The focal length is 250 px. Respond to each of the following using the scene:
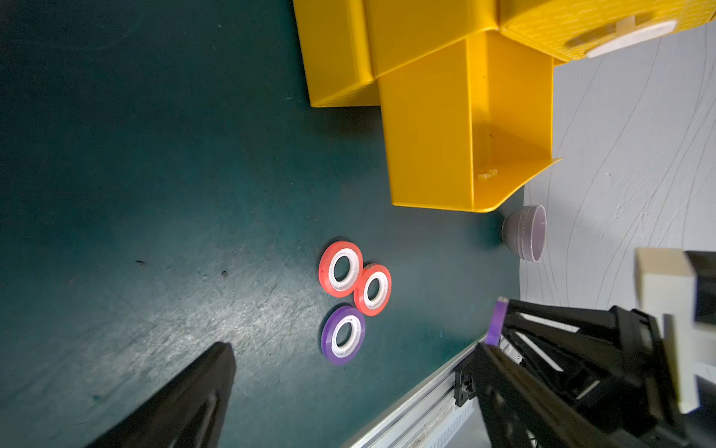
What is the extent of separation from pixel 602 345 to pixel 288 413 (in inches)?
10.49

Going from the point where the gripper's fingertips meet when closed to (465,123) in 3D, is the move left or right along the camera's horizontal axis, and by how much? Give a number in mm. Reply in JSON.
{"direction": "right", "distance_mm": 56}

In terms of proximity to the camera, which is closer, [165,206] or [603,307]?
[165,206]

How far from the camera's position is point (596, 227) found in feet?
1.958

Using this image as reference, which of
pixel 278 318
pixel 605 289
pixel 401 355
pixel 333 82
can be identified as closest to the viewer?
pixel 333 82

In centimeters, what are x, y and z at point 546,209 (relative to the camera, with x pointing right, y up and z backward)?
(51.2, 2.0, -66.6)

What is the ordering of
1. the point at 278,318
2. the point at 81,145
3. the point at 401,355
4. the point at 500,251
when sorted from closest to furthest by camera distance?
the point at 81,145, the point at 278,318, the point at 401,355, the point at 500,251

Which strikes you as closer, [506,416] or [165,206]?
[506,416]

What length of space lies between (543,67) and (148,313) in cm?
35.5

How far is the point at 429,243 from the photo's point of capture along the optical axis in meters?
0.353

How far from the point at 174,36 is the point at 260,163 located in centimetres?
8.5

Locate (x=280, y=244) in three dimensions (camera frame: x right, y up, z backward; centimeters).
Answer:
(-6.1, -2.1, -20.5)

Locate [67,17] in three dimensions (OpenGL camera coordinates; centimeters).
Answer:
(-14.2, 9.2, -12.3)

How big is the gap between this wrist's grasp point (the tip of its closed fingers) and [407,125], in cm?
12.2

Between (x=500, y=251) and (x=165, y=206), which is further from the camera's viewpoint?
(x=500, y=251)

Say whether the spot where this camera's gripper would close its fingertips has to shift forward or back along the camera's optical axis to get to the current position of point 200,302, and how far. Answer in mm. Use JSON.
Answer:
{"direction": "forward", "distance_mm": 74}

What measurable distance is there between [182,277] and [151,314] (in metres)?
0.025

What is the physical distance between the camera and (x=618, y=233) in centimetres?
56.9

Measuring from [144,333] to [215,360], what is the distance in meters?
0.106

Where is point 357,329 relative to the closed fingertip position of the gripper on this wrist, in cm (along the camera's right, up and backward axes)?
(0.3, -6.0, -16.9)

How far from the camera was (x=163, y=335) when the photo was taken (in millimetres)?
157

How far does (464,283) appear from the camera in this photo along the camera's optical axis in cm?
44.0

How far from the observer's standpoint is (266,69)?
0.189 m

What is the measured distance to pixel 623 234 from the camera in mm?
564

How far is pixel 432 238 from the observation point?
357 millimetres

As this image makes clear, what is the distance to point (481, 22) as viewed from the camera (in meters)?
0.107

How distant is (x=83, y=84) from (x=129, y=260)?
8.9cm
